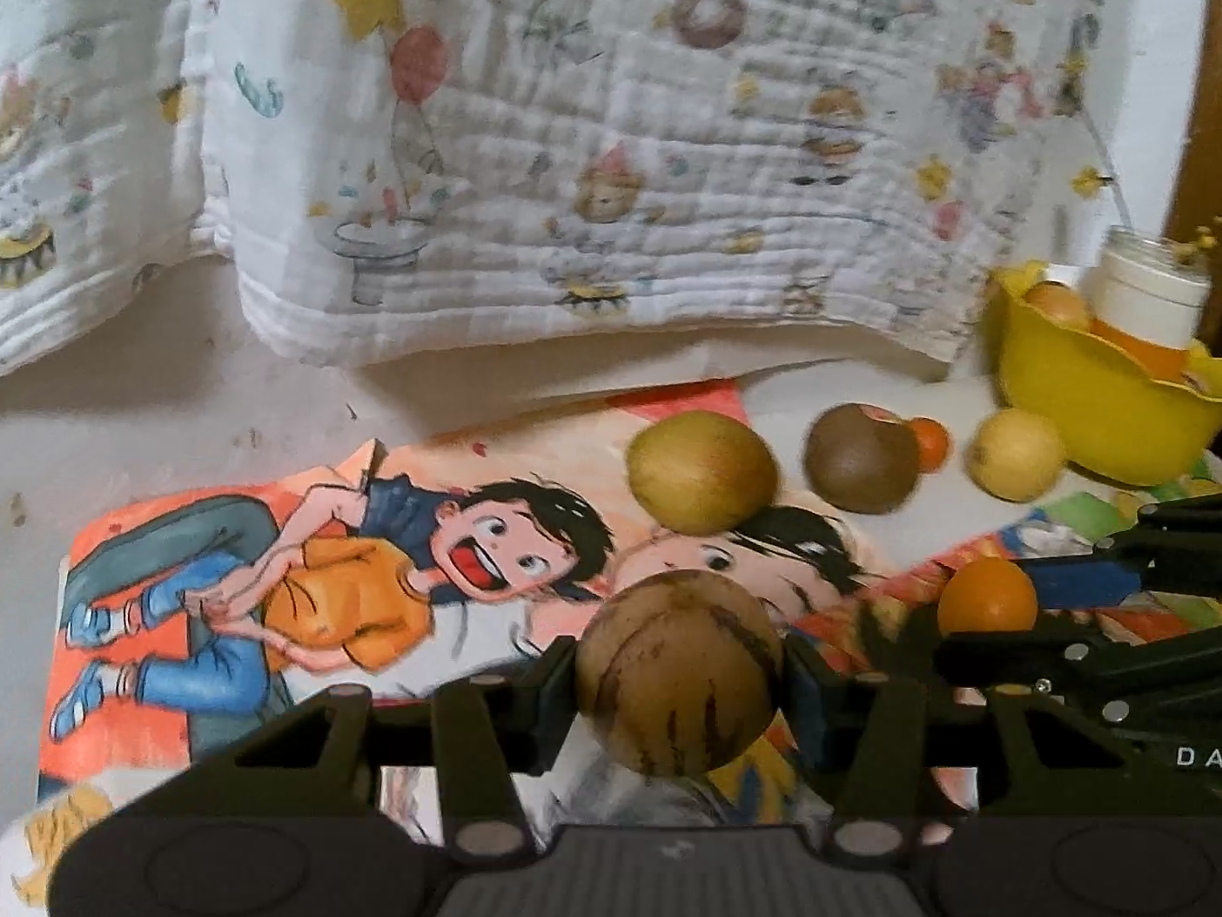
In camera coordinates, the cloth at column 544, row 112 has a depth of 20.8 cm.
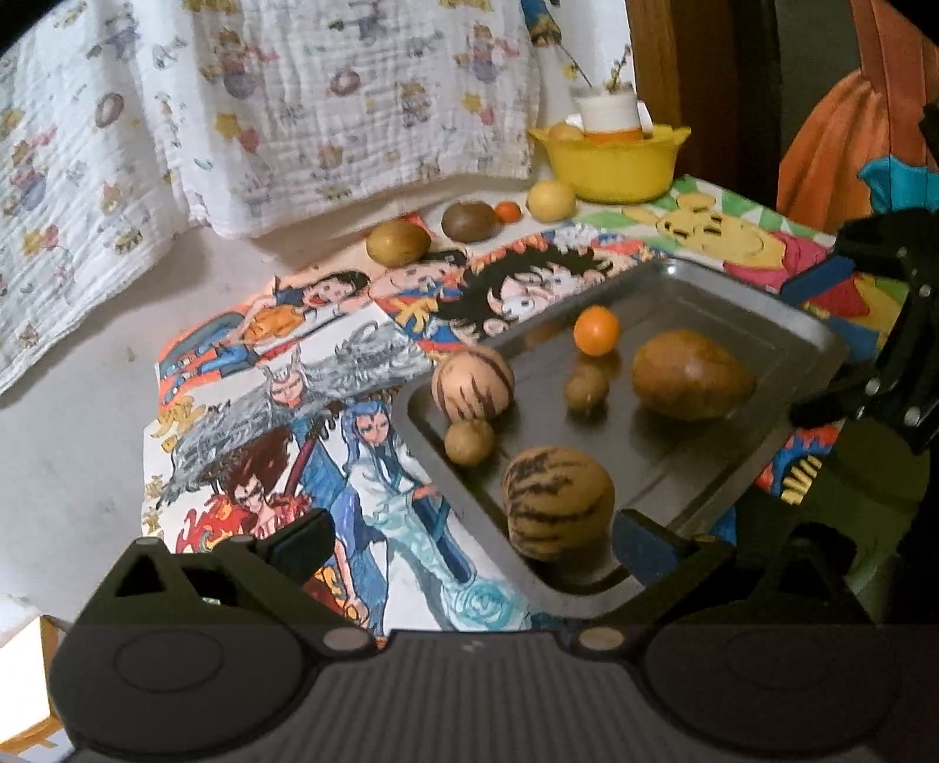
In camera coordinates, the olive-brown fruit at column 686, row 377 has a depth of 21.6 cm.
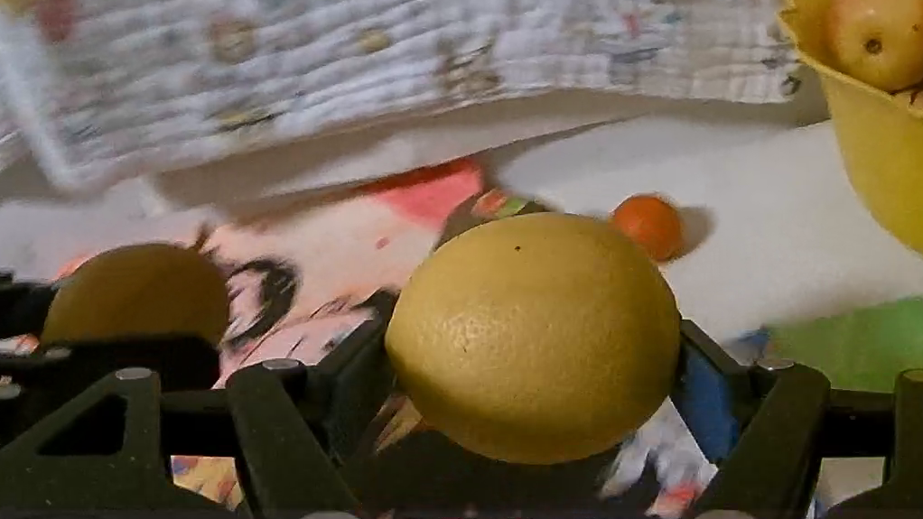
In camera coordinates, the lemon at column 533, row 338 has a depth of 11.3 cm.
